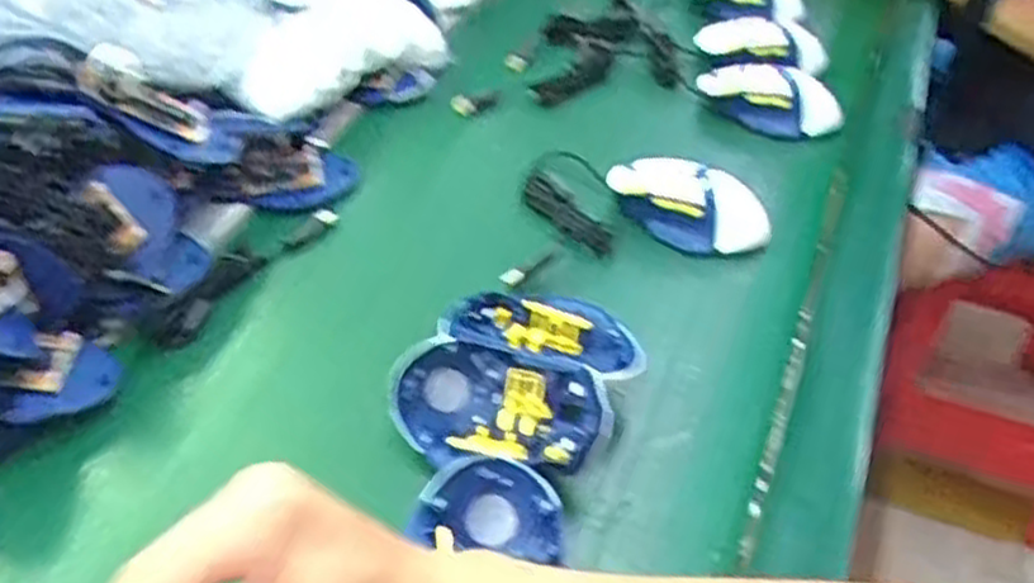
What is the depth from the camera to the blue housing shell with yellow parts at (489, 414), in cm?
54.5
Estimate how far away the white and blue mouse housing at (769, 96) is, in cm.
85.6
